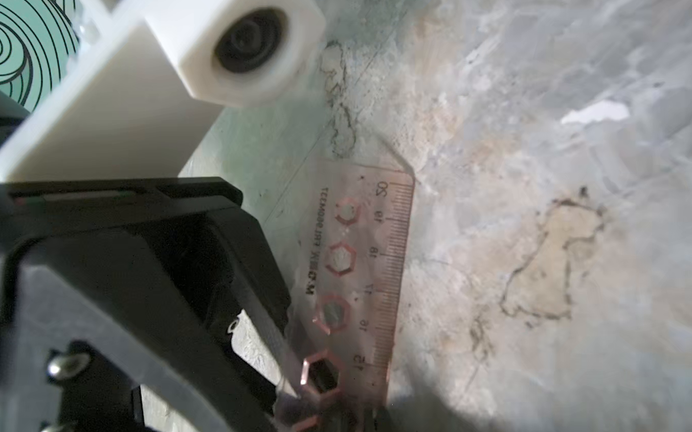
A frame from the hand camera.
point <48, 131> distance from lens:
9 cm
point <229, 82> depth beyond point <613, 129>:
2 cm
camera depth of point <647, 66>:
6 cm
